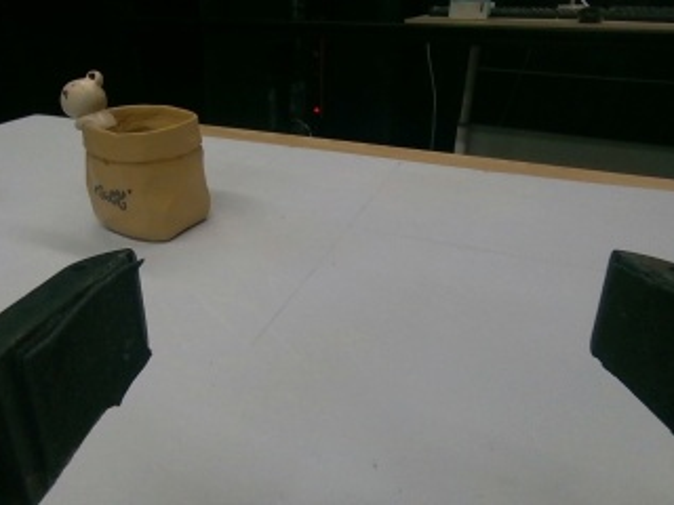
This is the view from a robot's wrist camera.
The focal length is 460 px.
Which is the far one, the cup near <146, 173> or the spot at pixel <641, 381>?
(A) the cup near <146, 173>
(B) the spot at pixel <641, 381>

(A)

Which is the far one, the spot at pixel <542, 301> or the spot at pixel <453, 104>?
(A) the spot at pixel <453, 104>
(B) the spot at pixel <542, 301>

(A)

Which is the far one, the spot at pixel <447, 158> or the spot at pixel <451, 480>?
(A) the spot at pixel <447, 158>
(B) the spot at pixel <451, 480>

(A)

